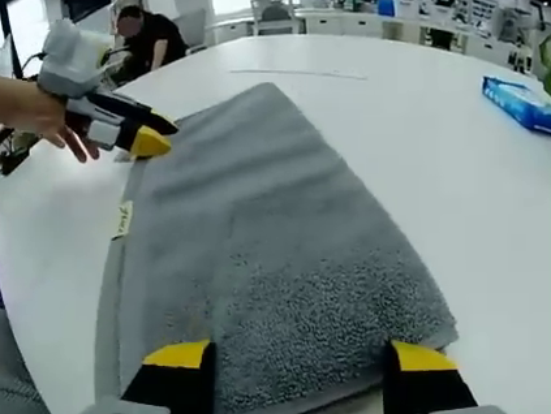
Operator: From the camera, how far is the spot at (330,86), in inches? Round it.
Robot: The depth is 16 in.
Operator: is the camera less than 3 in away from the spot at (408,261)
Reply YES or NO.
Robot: NO
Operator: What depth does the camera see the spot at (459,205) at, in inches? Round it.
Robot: Around 7 in.
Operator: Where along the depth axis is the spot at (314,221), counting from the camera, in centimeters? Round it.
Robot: Depth: 15 cm.
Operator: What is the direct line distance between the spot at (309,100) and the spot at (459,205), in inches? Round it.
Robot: Close to 10 in.
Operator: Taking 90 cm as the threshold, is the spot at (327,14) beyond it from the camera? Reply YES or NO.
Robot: YES
